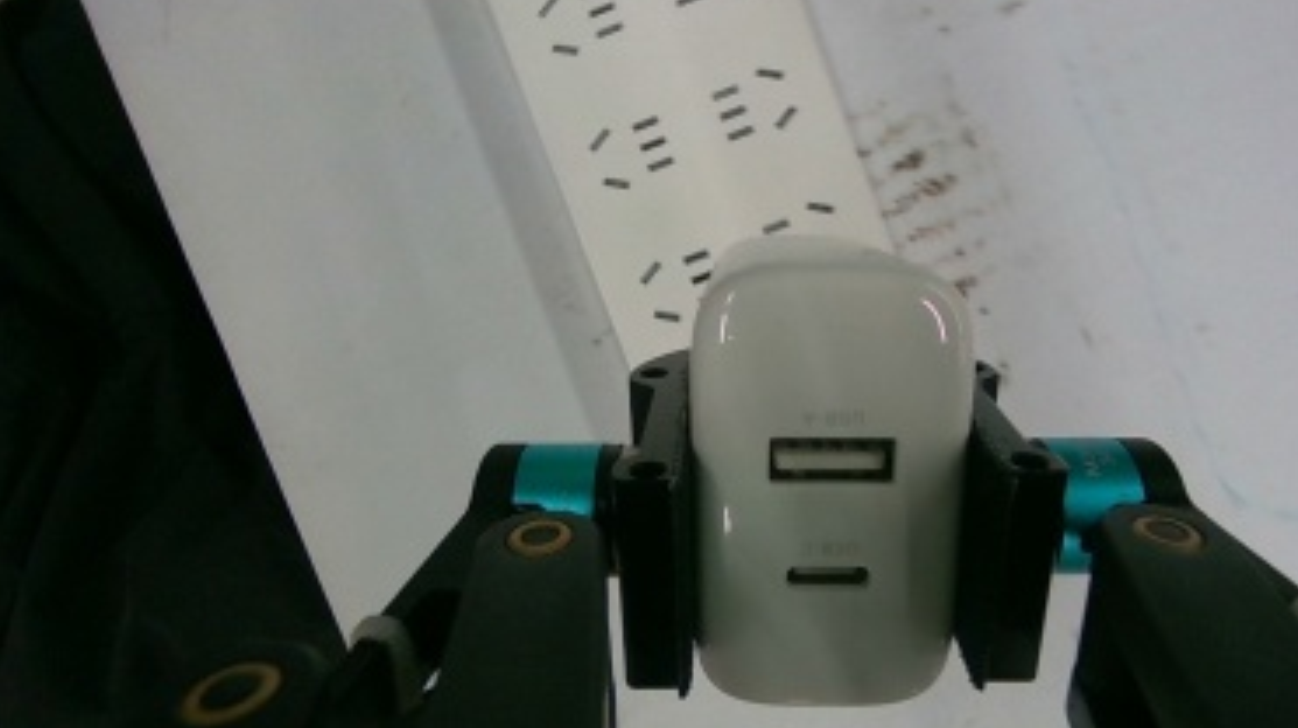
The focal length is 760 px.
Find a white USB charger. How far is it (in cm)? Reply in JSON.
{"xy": [830, 488], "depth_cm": 8.5}
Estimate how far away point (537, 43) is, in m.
0.224
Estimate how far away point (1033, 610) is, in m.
0.082
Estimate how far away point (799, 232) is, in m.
0.226
